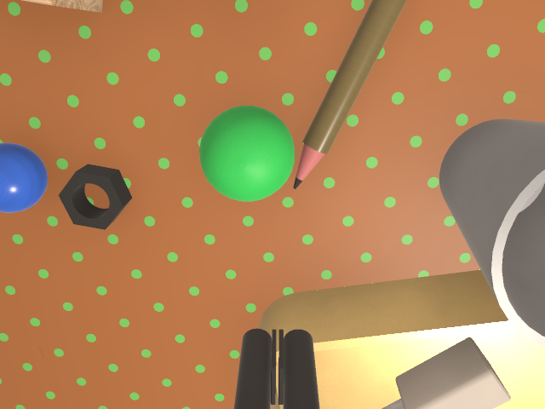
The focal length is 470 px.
With the ball at (247,153) set to zero depth, the charger at (451,382) sits at 4.7 cm.
The marker at (347,83) has a depth from the camera of 19.3 cm.
From where the picture was taken, the cup at (489,209) is about 14.5 cm away.
Measured from the camera, the tray at (404,321) is 20.2 cm away.
